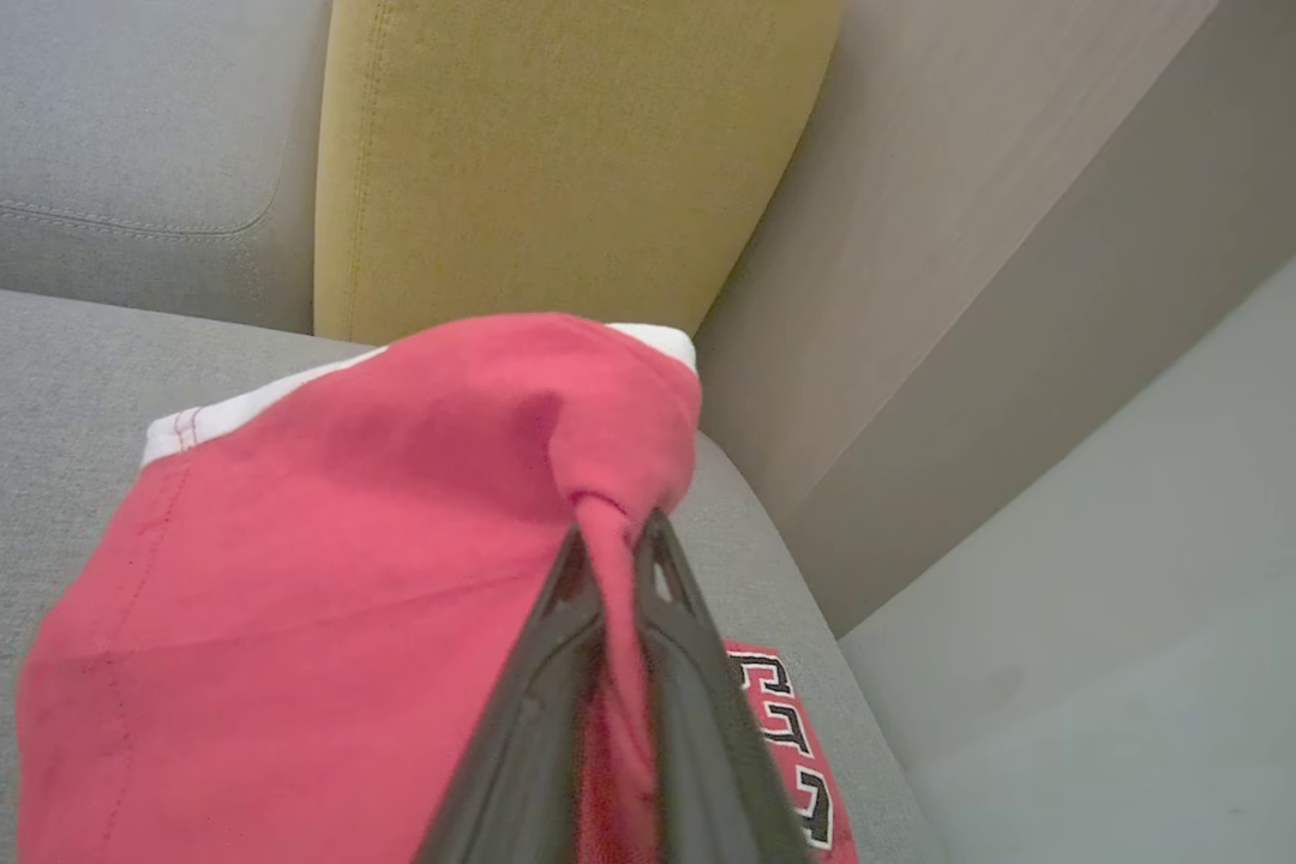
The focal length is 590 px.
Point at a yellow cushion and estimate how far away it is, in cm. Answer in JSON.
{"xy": [555, 148], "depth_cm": 35.8}
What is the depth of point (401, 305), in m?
0.418
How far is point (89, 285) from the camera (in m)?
0.386
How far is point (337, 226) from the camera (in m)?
0.397
